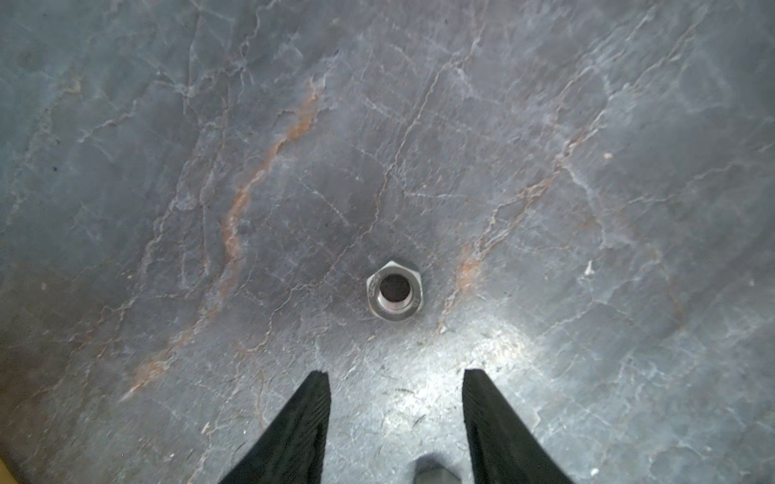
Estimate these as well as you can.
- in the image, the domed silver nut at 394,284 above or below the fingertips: above
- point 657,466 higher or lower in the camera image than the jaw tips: lower
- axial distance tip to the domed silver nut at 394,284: 0.043m
